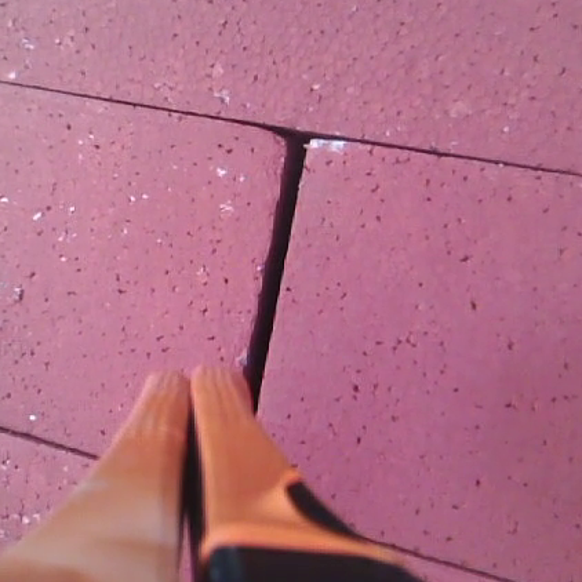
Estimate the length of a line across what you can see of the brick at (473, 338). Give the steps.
Actual span ≈ 11.9 cm
Opposite edges: (440, 557), (499, 167)
Span in the image = √((499 - 440)² + (557 - 167)²) = 394 px
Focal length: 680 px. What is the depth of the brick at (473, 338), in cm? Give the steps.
Distance = focal length × actual span / span in the image = 680 × 11.9 / 394 = 20.5 cm
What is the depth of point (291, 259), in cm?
21.7
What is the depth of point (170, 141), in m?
0.226
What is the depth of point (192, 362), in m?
0.227
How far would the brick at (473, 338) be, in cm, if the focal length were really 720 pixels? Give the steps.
Distance = focal length × actual span / span in the image = 720 × 11.9 / 394 = 21.7 cm
